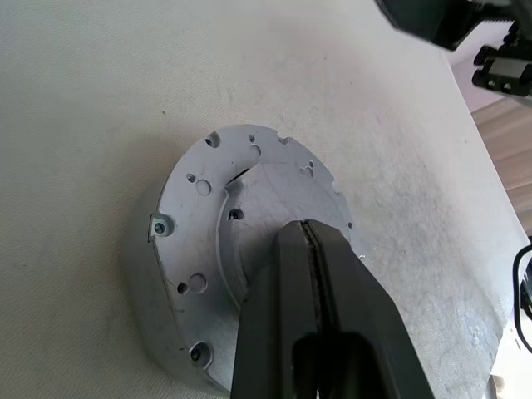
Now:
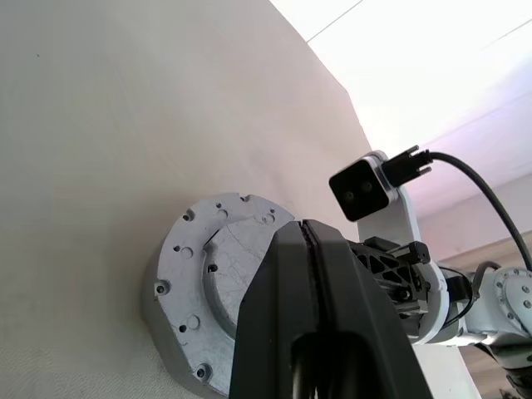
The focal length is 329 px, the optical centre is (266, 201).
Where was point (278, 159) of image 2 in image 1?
[287, 13]
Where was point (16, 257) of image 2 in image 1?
out of view
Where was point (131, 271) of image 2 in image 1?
[109, 205]
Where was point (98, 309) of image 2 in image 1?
[75, 263]
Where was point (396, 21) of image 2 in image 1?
out of view
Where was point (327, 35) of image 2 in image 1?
out of view
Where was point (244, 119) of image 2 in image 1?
out of view
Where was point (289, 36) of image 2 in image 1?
out of view
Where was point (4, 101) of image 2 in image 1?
out of view
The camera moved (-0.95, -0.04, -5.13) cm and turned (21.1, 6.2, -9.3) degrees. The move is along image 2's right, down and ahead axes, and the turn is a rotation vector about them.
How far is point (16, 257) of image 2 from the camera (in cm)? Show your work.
Same point in image 1: out of view, so can't triangulate
Estimated depth ≈ 12.7 cm
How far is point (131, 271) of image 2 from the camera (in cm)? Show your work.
Same point in image 1: (109, 205)
Lens distortion: small
Corrected for the turn = (109, 205) rotated by (-21.1, -6.2, 9.3) degrees = (42, 303)
Parallax in x = 42 − 131 = -89 px
Pixels from centre = 42 − 266 = -224 px
Depth = (focal length × move right − pixels from centre × move ahead) / parallax = (329 × (-0.95) − (-224) × (-5.13)) / (-89) = (-312.55 − 1149.12) / (-89) = -1461.67 / (-89) = 16.4 cm
